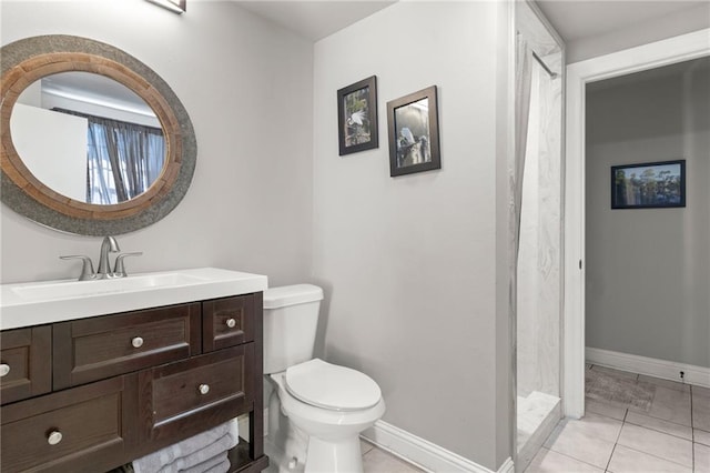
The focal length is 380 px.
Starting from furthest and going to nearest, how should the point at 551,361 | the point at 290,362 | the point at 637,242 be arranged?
the point at 637,242
the point at 551,361
the point at 290,362

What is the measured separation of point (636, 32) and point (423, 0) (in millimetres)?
1335

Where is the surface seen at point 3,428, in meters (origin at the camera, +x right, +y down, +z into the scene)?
(-0.93, 0.50, 0.99)

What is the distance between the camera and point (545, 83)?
237 centimetres

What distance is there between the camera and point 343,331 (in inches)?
88.5

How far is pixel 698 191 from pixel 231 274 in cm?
334

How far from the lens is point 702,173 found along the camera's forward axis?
278cm

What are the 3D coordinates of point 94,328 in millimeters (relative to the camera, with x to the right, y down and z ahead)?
(-785, 276, 1133)

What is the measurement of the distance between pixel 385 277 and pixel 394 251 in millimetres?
153

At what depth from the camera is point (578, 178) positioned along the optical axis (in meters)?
2.37

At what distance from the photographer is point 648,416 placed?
7.72ft

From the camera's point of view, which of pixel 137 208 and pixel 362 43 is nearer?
pixel 137 208

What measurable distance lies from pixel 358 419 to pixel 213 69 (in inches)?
71.5

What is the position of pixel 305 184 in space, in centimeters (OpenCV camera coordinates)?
(-31, -33, 237)

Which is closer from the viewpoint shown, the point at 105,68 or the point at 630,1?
the point at 105,68

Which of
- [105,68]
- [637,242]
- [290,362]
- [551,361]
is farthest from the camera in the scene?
[637,242]

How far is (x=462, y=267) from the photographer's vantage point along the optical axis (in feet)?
5.64

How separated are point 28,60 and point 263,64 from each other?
3.51ft

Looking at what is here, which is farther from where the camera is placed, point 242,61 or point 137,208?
point 242,61

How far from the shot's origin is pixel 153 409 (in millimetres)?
1266

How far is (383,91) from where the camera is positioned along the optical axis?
202 cm

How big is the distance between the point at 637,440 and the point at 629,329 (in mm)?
1281

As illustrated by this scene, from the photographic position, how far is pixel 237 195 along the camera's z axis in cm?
204
